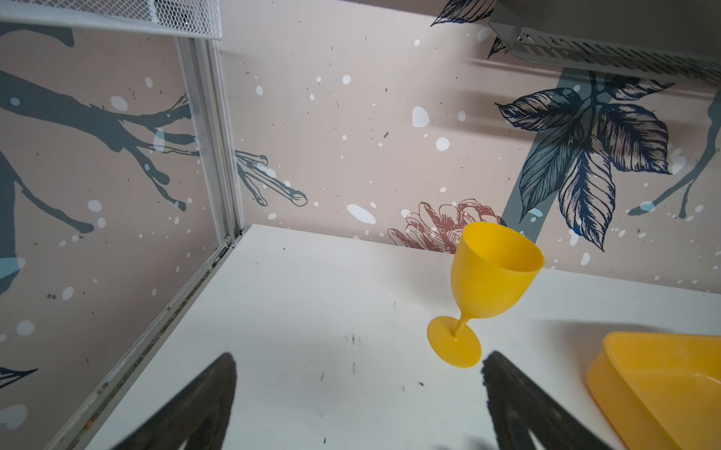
Question: Which is nearer in depth, the point at column 314, row 289 or the point at column 394, row 248?
Answer: The point at column 314, row 289

Question: How much distance separates the camera from the point at column 246, row 422? Measure in cm. Round it. Spell it out.
Answer: Twenty-six centimetres

Question: which is deeper the point at column 645, row 311 or the point at column 228, row 18
Answer: The point at column 645, row 311

